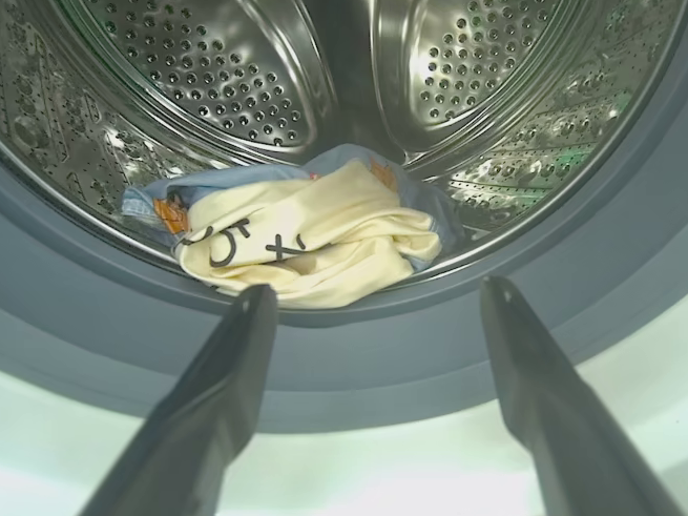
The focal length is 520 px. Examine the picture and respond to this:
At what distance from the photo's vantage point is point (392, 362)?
8.88 inches

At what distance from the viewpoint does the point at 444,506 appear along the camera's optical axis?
0.264 m

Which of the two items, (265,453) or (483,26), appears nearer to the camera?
(265,453)

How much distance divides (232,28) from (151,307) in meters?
0.302

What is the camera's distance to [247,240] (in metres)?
0.245

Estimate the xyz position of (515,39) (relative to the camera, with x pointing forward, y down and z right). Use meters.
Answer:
(0.428, -0.195, 0.154)

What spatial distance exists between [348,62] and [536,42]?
6.74 inches

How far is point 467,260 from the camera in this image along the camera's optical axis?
24.8 cm

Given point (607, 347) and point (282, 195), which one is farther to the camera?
point (282, 195)

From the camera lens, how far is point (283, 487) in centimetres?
25.5

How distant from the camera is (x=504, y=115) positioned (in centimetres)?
45.7

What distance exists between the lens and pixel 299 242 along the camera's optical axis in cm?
24.7

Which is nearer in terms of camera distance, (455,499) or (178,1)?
(455,499)

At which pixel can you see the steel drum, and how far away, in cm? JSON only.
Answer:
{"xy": [184, 35], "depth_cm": 42.3}

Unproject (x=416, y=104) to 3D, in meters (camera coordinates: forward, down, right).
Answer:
(0.474, -0.146, 0.070)

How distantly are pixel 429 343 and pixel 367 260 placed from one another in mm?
51

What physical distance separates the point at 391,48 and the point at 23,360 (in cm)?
37.8

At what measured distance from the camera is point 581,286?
194mm
